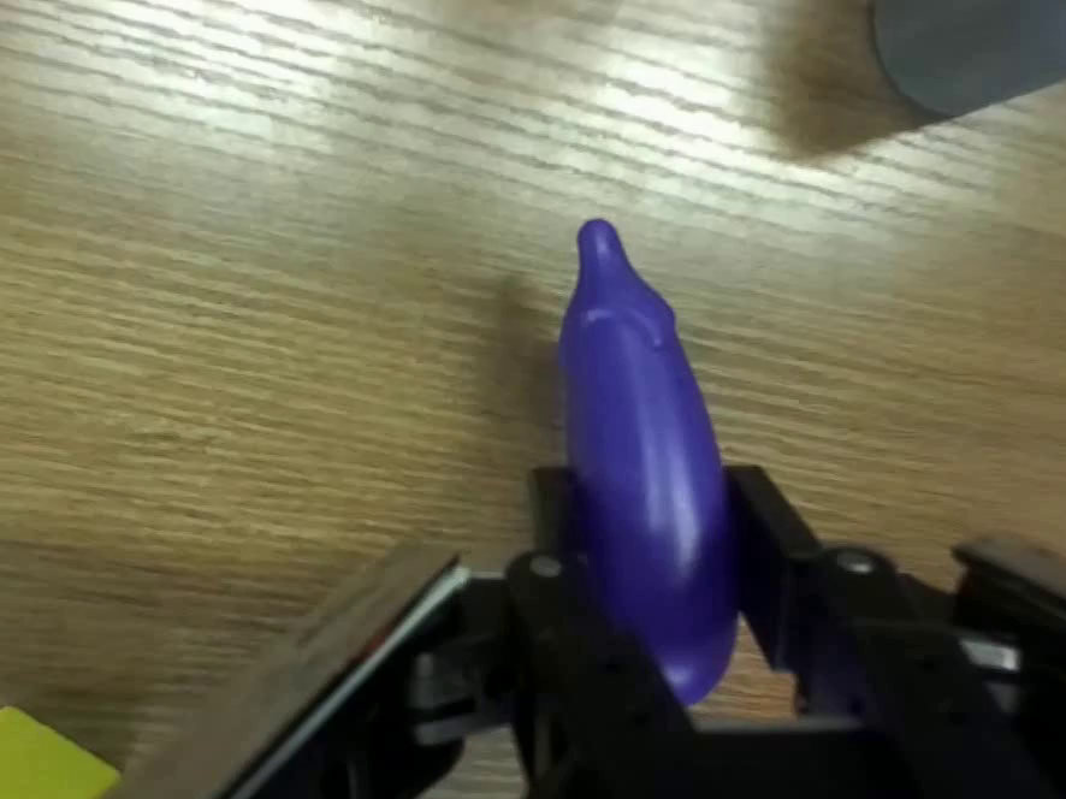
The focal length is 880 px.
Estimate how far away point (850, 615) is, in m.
0.11
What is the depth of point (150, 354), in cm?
19.5
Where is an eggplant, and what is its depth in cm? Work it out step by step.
Pixel: (645, 447)
Endpoints: (574, 475), (717, 447)
Apparent size = √((717 - 574)² + (475 - 447)²) = 146 px
Real size ≈ 2.6 cm
Distance = focal length · real size / apparent size = 880 · 2.6 / 146 = 15.7 cm
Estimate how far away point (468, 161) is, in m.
0.20
